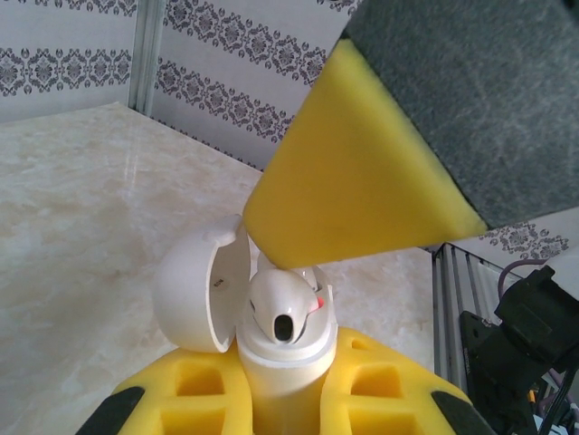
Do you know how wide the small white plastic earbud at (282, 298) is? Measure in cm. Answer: around 1.4 cm
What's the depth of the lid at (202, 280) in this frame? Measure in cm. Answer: around 6.4 cm
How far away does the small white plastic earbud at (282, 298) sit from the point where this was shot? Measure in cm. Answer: around 6.7 cm
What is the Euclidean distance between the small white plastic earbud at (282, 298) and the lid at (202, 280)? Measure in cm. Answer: around 1.5 cm
